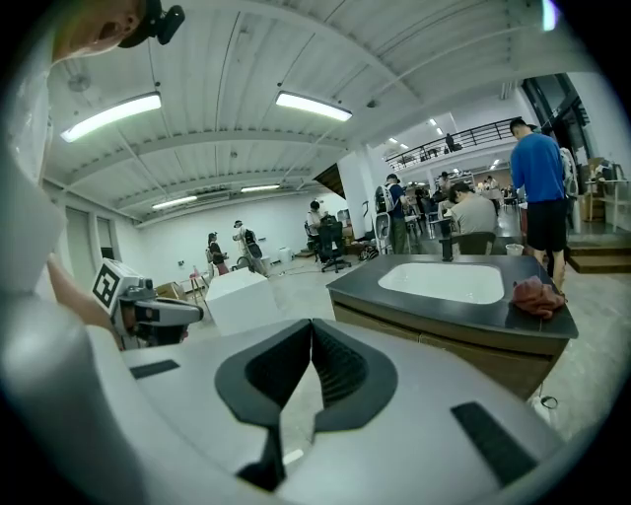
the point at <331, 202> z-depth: 5.77 m
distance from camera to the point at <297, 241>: 5.33 m
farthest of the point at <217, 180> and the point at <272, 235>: The point at <272, 235>
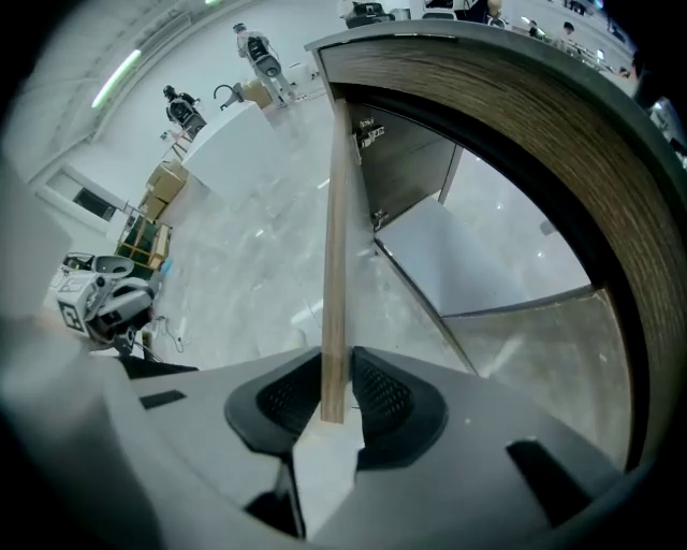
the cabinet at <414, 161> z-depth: 0.41 m
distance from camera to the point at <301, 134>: 1.44 m
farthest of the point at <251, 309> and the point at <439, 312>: The point at <251, 309>
